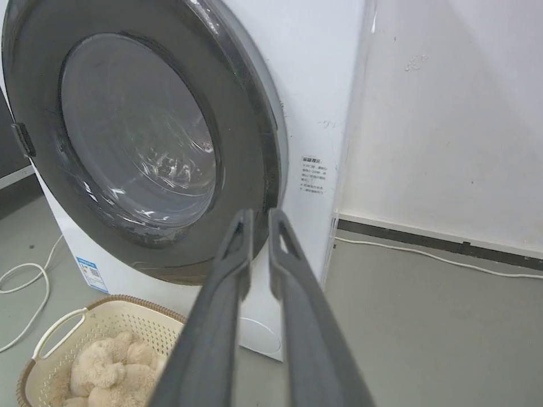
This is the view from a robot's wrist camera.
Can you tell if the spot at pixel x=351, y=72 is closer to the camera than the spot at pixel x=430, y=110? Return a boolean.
True
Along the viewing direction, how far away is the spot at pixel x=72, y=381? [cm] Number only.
48.1
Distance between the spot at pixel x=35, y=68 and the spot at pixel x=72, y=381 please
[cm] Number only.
54.5
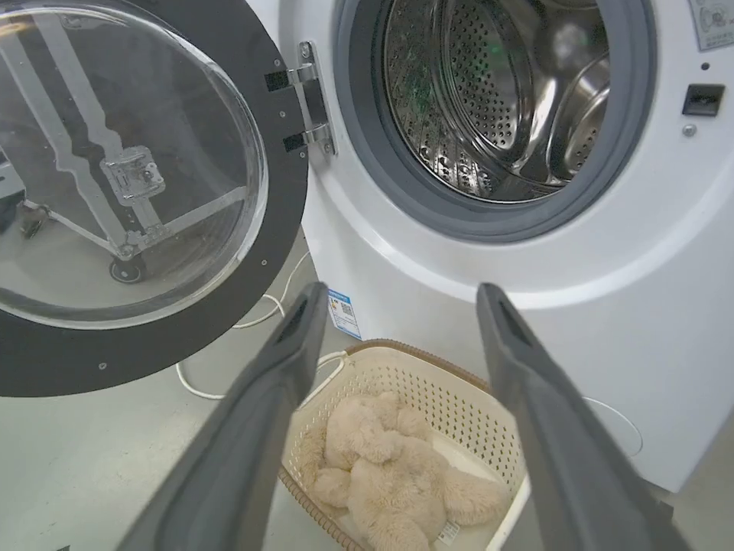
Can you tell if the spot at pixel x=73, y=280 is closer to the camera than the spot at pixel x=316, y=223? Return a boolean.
True
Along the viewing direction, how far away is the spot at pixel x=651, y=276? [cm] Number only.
31.6
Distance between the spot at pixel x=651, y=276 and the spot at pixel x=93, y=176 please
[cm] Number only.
53.5
